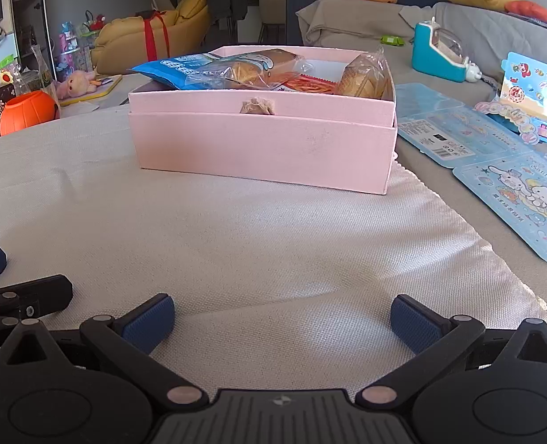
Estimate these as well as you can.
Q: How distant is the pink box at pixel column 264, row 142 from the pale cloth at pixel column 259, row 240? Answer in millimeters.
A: about 70mm
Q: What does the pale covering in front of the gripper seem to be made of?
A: It seems to be made of fabric.
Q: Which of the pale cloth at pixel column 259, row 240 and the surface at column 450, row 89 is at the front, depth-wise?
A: the pale cloth at pixel column 259, row 240
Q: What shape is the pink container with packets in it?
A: It is rectangular, with straight sides.
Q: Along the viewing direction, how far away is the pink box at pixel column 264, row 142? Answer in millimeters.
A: about 218mm
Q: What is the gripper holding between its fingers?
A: Nothing.
